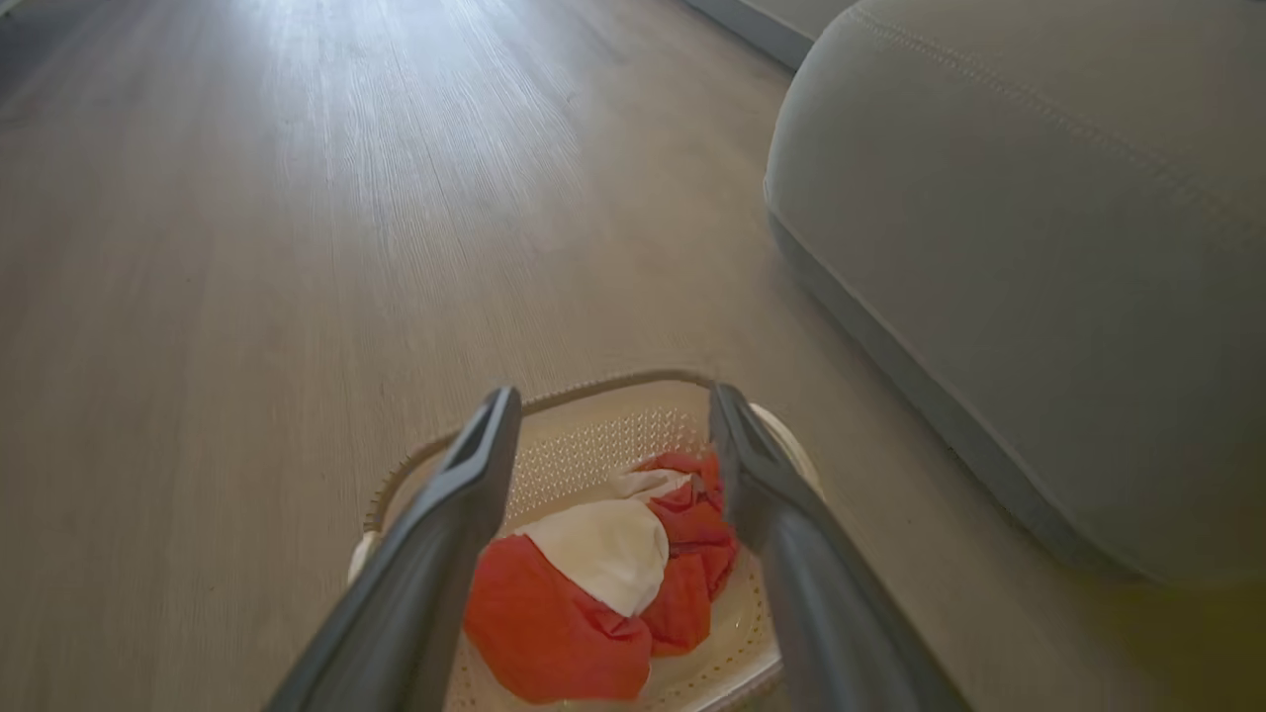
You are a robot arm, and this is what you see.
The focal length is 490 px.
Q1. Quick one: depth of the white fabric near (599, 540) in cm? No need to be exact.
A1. 37 centimeters

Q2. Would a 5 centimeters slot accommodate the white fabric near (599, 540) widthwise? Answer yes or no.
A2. No

